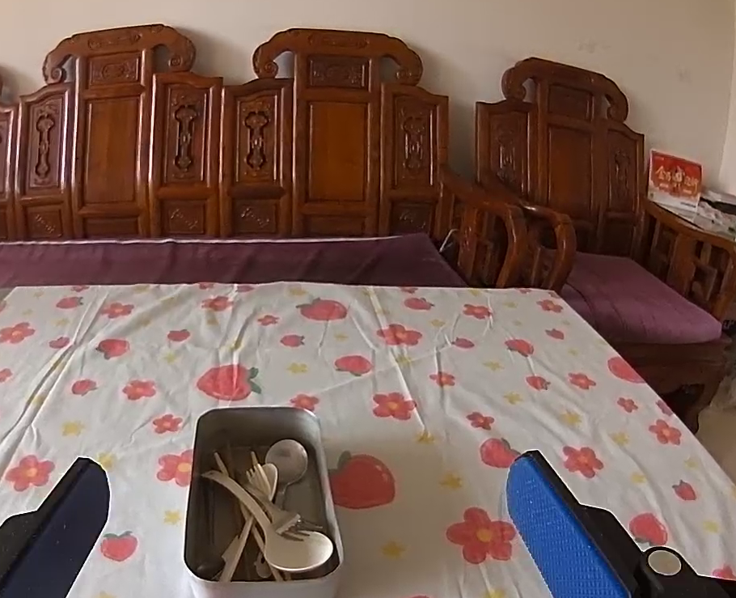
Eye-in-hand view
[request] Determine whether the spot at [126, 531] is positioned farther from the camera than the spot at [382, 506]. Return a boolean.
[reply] False
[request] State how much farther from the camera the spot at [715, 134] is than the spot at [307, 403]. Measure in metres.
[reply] 1.100 m
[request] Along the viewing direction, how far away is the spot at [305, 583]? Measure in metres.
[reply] 0.312 m
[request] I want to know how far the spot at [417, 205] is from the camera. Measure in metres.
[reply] 1.549 m
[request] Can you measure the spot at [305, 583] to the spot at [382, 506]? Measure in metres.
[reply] 0.154 m
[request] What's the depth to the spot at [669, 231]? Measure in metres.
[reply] 1.504 m
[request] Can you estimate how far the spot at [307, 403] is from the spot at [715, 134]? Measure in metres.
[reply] 2.120 m
